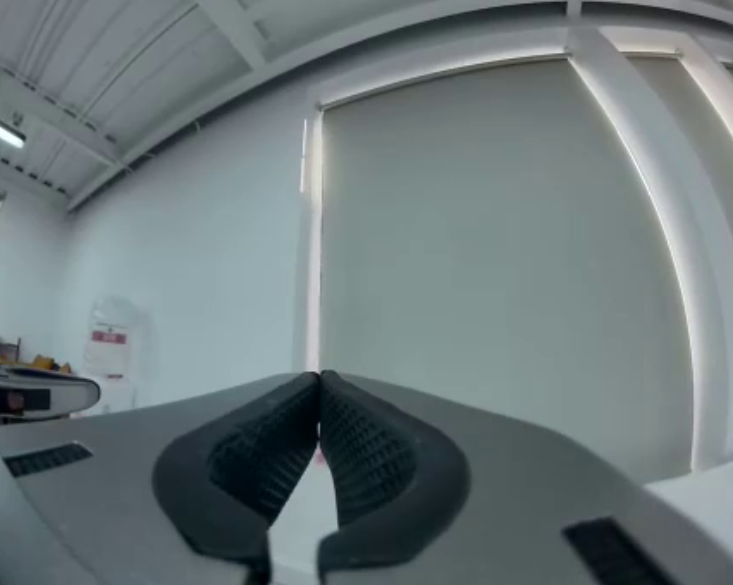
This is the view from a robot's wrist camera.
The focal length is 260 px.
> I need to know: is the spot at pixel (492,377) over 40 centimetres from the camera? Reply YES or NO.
YES.
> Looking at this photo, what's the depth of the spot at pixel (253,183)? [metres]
1.209 metres, roughly.
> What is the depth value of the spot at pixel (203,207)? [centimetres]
That's 129.4 centimetres.
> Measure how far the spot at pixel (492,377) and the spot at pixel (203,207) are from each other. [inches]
65.5 inches
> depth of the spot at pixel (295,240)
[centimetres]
Around 105.8 centimetres.
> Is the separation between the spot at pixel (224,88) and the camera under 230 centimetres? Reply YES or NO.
YES.
